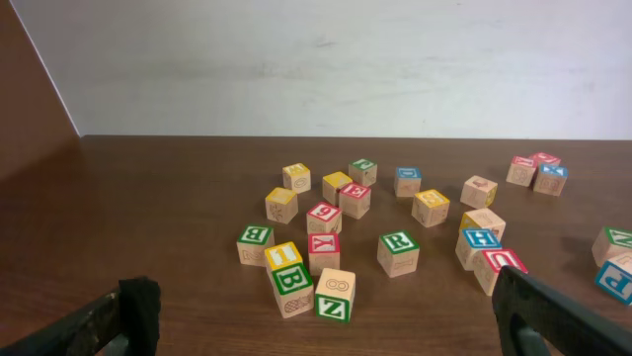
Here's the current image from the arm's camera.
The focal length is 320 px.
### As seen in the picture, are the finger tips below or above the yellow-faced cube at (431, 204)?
Below.

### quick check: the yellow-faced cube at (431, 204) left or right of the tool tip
Right.

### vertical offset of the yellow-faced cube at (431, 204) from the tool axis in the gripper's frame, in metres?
0.118 m down.

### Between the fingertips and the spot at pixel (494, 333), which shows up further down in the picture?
The spot at pixel (494, 333).

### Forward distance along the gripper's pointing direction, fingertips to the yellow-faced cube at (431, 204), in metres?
Roughly 0.250 m.

